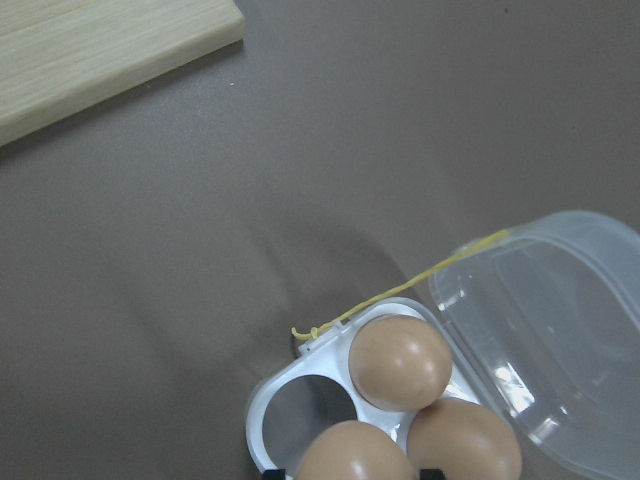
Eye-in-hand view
[request] From the camera's point of view, which is nearer: point (595, 138) or point (115, 309)?
[reply] point (115, 309)
[request] Can you tell how far point (618, 296) is from the camera?
[reply] 12.1 centimeters
[request] How far does the camera sit from point (621, 251)?
[reply] 13.2 centimeters
[request] Find the real distance, not the image one, between point (115, 309) and point (515, 165).
[reply] 25.0 centimeters
